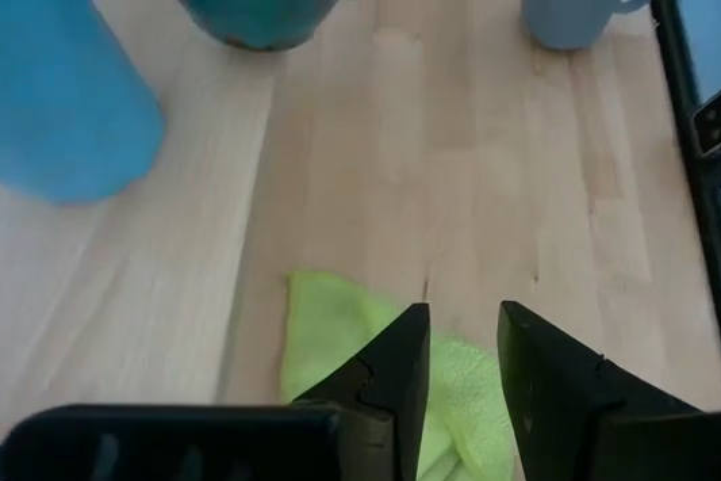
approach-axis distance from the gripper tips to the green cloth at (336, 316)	8 in
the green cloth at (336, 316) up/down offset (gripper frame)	4 in down
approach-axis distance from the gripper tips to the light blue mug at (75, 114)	3 in
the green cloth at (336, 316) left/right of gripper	Left
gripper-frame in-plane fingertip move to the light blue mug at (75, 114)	5 in left, 2 in up
